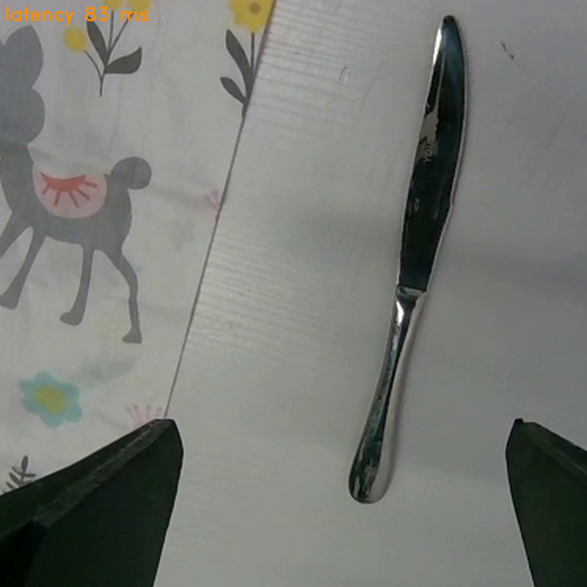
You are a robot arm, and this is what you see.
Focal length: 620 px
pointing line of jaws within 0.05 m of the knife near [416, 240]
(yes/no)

Yes

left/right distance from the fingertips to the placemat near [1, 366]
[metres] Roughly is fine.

Left: 0.14 m

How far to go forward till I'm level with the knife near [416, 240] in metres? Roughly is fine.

0.09 m

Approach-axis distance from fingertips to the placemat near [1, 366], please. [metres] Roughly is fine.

0.08 m

